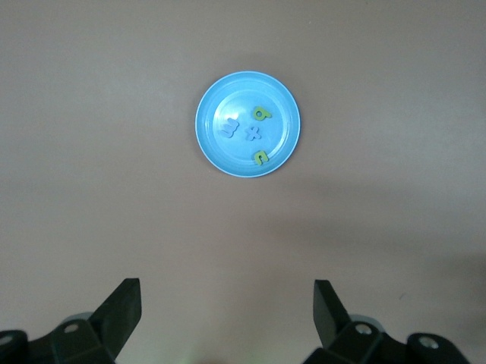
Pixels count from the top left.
depth reading for the blue plate (inches): 22.2
the blue plate physical width (inches): 7.9
